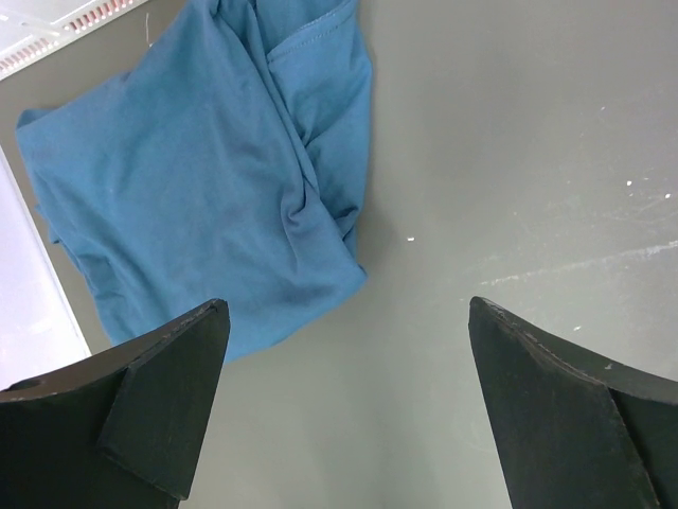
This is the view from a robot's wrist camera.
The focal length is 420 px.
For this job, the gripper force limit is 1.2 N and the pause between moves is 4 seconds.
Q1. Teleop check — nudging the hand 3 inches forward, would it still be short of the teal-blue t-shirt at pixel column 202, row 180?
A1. Yes

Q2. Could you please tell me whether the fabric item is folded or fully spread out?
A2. Loosely folded, with some creases

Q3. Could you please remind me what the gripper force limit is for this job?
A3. 1.2 N

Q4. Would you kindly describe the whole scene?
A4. A piece of fabric rests on a scuffed grey surface, with parts of white objects visible along the left side and in the top left corner. Two dark gripper fingers reach in from the bottom corners of the view.

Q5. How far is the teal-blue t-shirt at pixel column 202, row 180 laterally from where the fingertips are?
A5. 3.9 inches left

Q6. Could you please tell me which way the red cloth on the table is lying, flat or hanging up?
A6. The cloth is lying on the surface, but it is blue rather than red.

